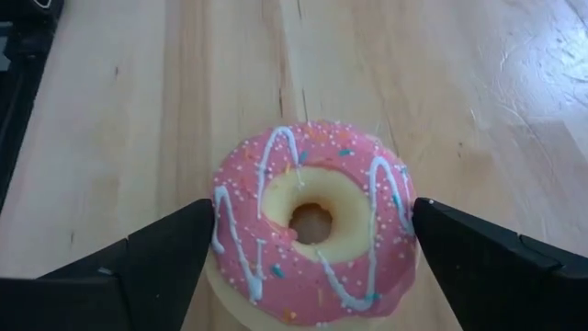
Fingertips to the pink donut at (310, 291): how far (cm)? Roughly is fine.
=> Roughly 3cm
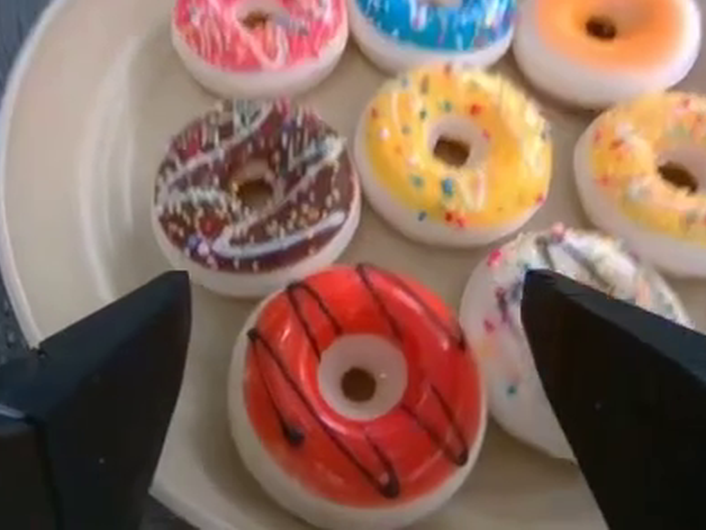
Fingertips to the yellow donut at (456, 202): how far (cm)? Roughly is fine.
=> Roughly 4cm
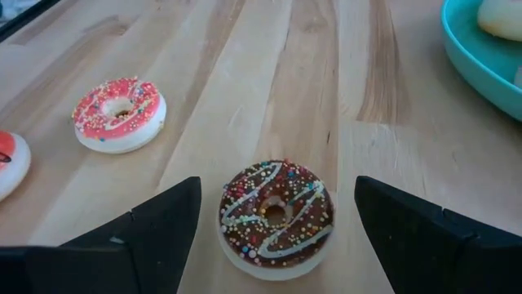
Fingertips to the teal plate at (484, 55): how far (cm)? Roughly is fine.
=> Roughly 18cm
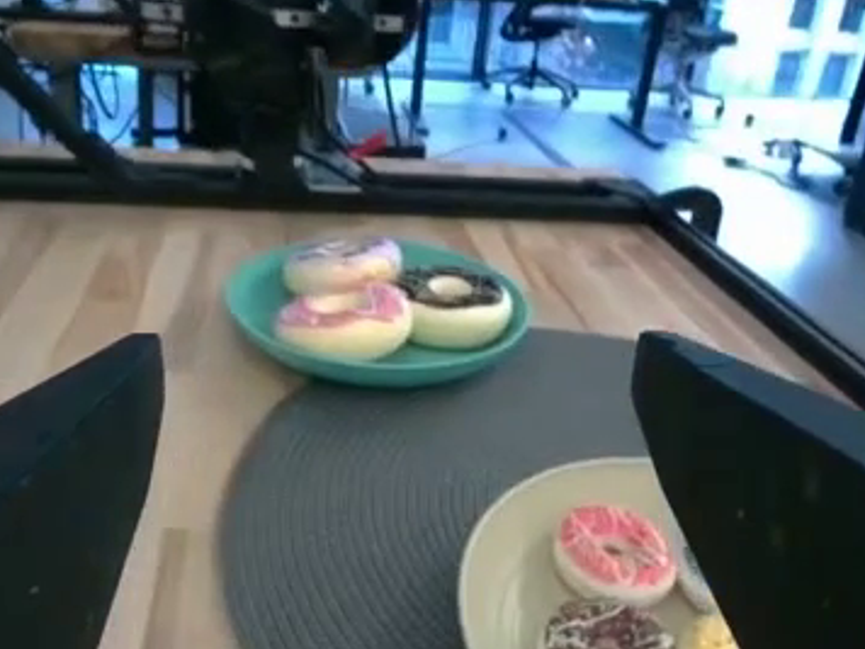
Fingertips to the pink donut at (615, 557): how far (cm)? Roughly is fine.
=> Roughly 26cm
